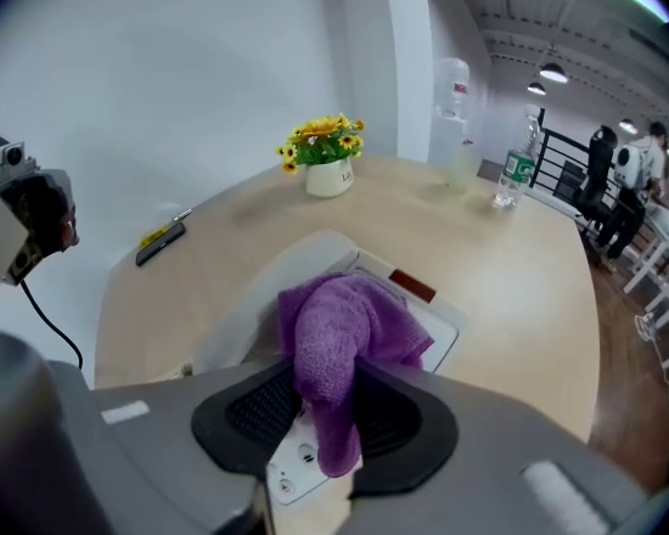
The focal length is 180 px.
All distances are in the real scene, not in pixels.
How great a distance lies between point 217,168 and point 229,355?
69.0 cm

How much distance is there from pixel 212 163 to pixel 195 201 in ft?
0.483

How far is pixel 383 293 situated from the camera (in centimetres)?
12.3

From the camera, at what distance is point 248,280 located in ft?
0.886

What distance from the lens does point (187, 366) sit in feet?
0.556

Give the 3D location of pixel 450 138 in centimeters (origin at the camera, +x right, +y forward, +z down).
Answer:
(91.8, 114.0, -102.0)

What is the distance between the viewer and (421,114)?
903mm

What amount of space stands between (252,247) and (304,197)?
193 mm

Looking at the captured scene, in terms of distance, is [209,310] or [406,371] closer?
[406,371]

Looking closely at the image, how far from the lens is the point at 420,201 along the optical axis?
1.205ft

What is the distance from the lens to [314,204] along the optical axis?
1.321 ft

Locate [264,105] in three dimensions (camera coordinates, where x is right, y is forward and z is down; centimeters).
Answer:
(-26.3, 54.5, -62.8)

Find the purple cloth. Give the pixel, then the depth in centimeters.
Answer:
[339,328], 10.1 centimeters

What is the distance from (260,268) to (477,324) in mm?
312

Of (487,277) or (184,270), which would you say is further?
(184,270)

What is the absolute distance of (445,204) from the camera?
0.351 meters

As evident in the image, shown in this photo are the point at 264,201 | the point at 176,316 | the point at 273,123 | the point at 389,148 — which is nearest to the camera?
the point at 176,316

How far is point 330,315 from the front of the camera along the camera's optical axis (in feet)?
0.349
